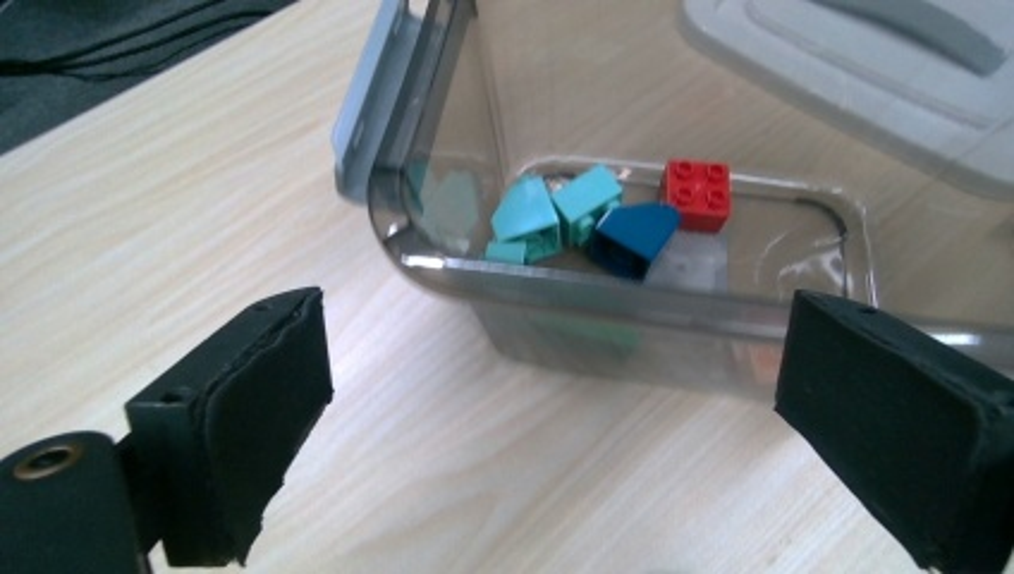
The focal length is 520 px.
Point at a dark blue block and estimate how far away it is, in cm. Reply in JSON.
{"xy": [634, 235], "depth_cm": 24.8}
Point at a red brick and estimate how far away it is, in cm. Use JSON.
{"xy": [697, 192], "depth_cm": 26.9}
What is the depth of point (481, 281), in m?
0.139
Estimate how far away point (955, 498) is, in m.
0.061
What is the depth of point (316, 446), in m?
0.248
